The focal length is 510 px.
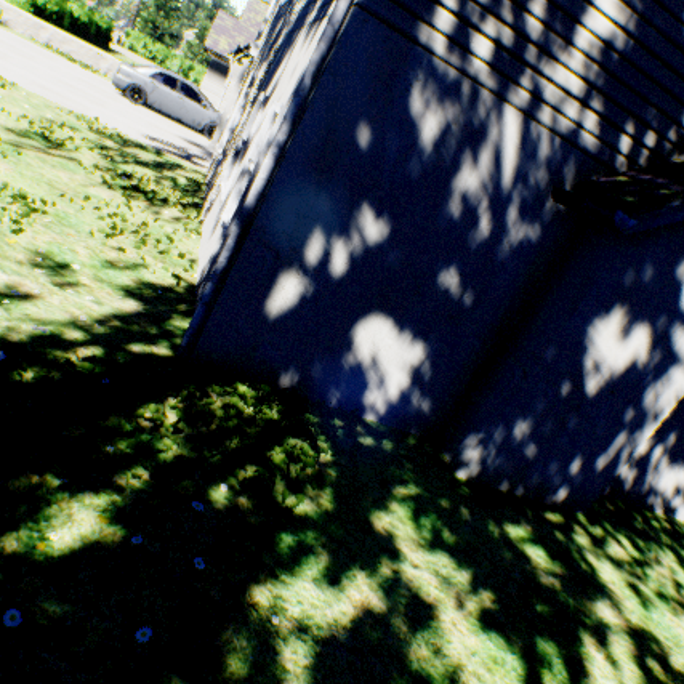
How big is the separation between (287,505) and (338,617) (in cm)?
84

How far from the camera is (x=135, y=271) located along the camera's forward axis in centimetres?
621

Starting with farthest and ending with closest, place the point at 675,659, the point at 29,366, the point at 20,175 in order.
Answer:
1. the point at 20,175
2. the point at 675,659
3. the point at 29,366

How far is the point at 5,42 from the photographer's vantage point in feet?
53.4

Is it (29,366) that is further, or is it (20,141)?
(20,141)

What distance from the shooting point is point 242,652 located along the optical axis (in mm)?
2896

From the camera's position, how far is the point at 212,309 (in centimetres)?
493

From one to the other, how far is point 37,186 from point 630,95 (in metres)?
7.40

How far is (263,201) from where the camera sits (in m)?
4.52

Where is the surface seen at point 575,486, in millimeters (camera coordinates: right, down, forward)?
(2770, 1676, 6345)

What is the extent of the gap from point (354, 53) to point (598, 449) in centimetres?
502

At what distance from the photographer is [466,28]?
13.6ft

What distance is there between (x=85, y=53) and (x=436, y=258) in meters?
23.3

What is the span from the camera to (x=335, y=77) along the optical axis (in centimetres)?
411

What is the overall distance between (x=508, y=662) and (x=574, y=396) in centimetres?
278

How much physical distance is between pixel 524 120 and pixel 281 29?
6.25 meters

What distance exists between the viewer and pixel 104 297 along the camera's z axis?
533cm

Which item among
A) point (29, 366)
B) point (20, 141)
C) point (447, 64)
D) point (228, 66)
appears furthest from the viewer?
point (228, 66)

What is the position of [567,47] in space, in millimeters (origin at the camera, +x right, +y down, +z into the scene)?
(2003, -2631, 4409)

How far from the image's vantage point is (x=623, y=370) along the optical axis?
5611mm

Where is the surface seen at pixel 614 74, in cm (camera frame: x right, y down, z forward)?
(251, -249, 462)

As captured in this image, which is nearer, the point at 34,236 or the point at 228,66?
the point at 34,236
